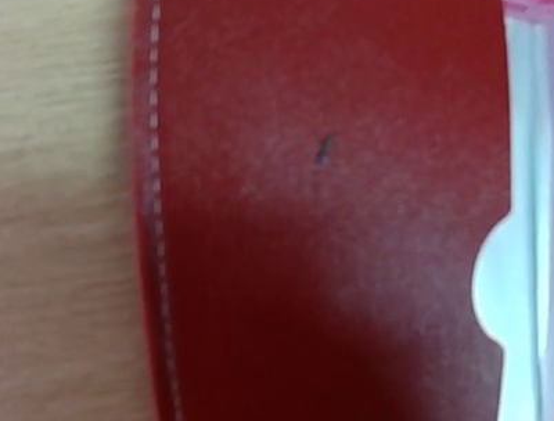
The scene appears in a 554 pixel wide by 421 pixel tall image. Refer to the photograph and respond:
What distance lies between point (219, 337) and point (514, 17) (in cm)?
7.4

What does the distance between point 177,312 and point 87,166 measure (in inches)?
1.00

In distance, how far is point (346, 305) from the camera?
0.086 m

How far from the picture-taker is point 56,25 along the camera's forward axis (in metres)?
0.081

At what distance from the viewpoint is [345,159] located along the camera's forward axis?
0.085 metres

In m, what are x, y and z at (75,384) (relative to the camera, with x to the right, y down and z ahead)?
(-0.033, 0.026, 0.085)

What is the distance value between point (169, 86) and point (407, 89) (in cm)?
3.5

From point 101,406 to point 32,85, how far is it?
50mm

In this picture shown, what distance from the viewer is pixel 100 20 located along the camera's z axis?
82 millimetres

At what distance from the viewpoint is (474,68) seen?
3.47 inches

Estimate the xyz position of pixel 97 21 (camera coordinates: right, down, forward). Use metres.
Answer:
(-0.028, -0.029, 0.082)

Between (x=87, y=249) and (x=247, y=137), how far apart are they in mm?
29

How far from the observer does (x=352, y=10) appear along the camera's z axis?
8.4 cm

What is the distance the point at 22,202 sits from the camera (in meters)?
0.082

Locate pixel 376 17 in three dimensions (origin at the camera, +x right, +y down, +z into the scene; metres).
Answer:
(0.014, -0.029, 0.084)

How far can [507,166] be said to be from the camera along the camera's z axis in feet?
0.299

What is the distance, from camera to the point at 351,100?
0.084m

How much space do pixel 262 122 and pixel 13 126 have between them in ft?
0.126
